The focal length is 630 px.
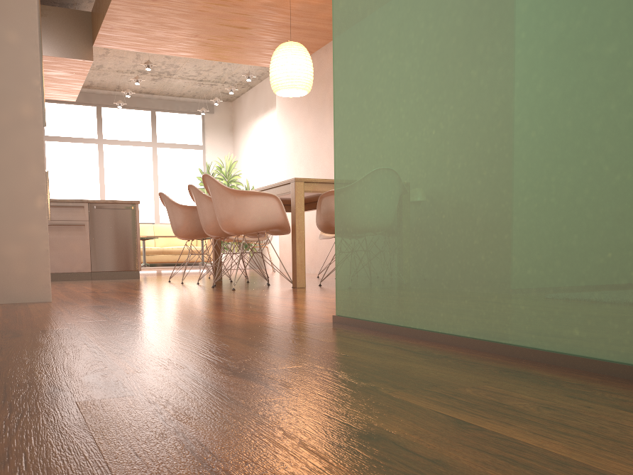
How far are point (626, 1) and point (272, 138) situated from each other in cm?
1024

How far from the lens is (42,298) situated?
11.6 feet

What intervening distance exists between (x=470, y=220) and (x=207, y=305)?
1.81m

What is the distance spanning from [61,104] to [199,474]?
40.2 ft

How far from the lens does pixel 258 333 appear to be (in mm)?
1970

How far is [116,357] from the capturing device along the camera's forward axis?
4.99 feet

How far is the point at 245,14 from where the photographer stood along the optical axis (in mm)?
6928

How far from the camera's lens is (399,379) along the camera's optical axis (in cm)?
121

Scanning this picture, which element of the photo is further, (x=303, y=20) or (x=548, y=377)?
(x=303, y=20)

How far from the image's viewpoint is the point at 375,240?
79.5 inches

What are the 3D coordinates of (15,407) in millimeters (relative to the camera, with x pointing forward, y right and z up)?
(1012, -504, -283)

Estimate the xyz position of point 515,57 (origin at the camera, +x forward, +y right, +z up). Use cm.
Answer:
(149, 45, 40)

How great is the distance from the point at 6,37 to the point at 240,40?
14.5 ft

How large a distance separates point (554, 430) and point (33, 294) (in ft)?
10.9

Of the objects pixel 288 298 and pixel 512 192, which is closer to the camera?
pixel 512 192

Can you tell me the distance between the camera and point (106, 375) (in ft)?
4.20

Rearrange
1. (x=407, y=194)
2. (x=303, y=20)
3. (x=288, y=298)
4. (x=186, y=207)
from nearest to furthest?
(x=407, y=194) → (x=288, y=298) → (x=186, y=207) → (x=303, y=20)

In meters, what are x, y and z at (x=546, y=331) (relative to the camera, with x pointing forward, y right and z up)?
(1.38, 0.51, -0.21)

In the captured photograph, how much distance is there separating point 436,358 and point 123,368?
28.3 inches

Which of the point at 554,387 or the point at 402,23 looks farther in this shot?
the point at 402,23

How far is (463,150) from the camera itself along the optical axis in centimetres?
165

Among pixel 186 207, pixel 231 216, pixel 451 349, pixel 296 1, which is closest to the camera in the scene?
pixel 451 349

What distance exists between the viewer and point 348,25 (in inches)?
85.9
